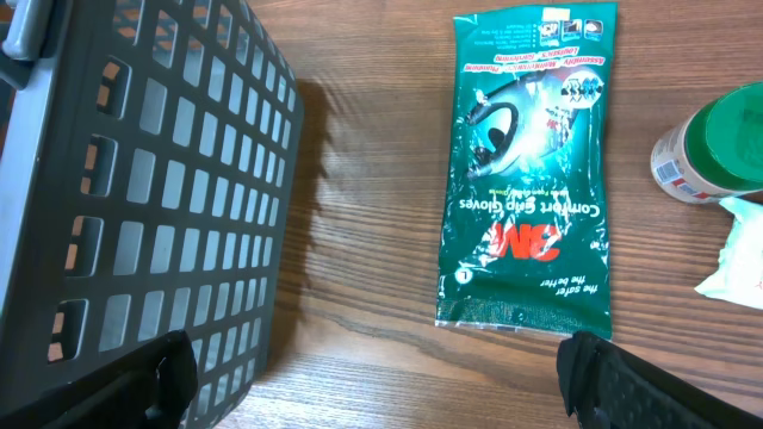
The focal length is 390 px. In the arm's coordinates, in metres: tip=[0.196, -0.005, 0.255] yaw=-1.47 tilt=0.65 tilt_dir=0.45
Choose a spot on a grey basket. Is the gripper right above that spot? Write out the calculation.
Grey basket: at (155, 125)
Spot straight below the gripper: (453, 295)
Offset right in the image ≈ -0.135 m
Offset up in the image ≈ 0.092 m
Image right, in the arm's axes = (cos(yaw), sin(yaw)) = (cos(-1.47), sin(-1.47)) = (0.101, -0.995)
Image up, in the arm's axes = (-sin(yaw), cos(yaw)) = (0.995, 0.101)
Move = offset right · image right + offset up · image up = -0.135 · (0.101, -0.995) + 0.092 · (0.995, 0.101) = (0.078, 0.144) m
New position = tip + move = (0.196, -0.005) + (0.078, 0.144) = (0.274, 0.139) m
Distance to move = √(0.078² + 0.144²) = 0.164 m
Lined up (within 0.02 m)? 0.164 ≥ 0.02, so no
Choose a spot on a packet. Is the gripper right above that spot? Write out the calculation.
Packet: at (526, 236)
Spot straight below the gripper: (453, 295)
Offset right in the image ≈ 0.062 m
Offset up in the image ≈ 0.051 m
Image right, in the arm's axes = (cos(yaw), sin(yaw)) = (cos(-1.47), sin(-1.47)) = (0.101, -0.995)
Image up, in the arm's axes = (-sin(yaw), cos(yaw)) = (0.995, 0.101)
Move = offset right · image right + offset up · image up = 0.062 · (0.101, -0.995) + 0.051 · (0.995, 0.101) = (0.057, -0.057) m
New position = tip + move = (0.196, -0.005) + (0.057, -0.057) = (0.253, -0.062) m
Distance to move = √(0.057² + (-0.057)²) = 0.081 m
Lined up (within 0.02 m)? 0.081 ≥ 0.02, so no
